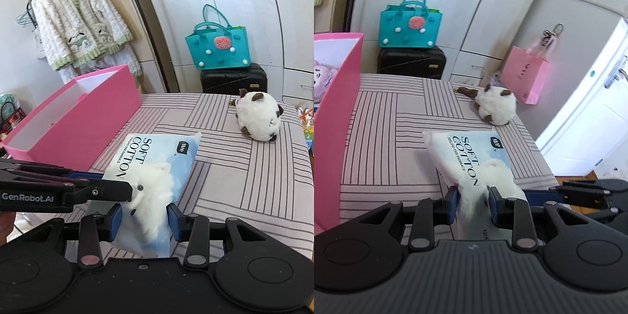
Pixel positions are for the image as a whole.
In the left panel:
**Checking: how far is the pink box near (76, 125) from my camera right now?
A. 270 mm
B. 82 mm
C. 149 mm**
A

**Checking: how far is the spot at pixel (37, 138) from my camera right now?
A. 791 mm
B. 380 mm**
B

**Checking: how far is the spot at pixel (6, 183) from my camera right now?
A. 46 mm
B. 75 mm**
B

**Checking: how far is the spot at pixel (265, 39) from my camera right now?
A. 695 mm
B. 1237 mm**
A

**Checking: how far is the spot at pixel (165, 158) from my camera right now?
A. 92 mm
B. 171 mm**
B

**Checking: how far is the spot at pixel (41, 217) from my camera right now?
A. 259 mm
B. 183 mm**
A

